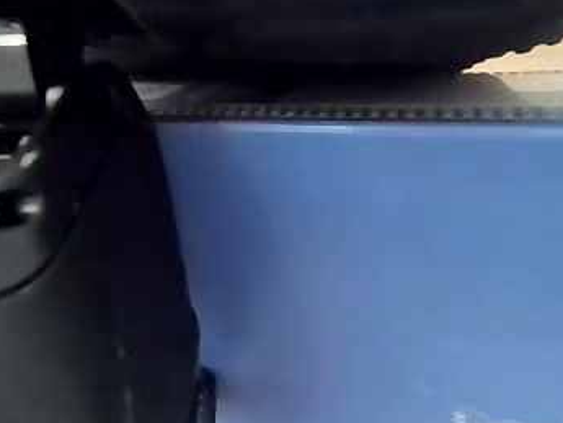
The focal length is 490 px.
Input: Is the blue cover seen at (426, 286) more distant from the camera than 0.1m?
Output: No
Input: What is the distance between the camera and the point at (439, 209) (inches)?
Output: 2.7in
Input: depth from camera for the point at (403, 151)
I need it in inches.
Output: 2.5in
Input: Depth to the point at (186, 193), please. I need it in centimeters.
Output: 7.2cm
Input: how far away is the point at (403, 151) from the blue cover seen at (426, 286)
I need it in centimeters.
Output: 2.2cm
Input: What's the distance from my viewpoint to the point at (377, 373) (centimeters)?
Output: 8.6cm
